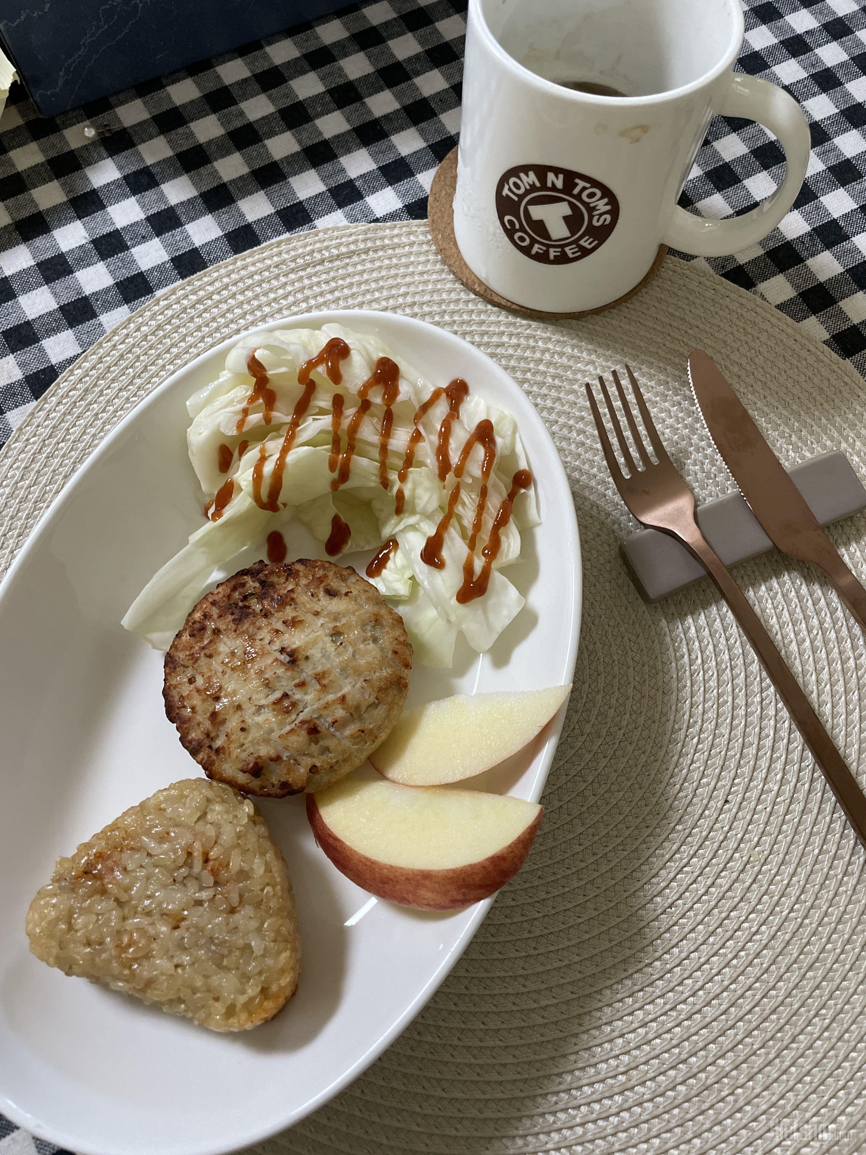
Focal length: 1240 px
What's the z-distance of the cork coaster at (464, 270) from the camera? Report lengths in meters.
0.509 m
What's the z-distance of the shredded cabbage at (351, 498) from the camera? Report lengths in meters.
0.467 m
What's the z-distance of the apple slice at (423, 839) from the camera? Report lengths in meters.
0.406 m
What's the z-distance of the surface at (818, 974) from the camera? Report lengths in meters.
0.431 m
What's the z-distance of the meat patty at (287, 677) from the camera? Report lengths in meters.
0.414 m
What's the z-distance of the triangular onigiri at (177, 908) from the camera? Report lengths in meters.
0.394 m
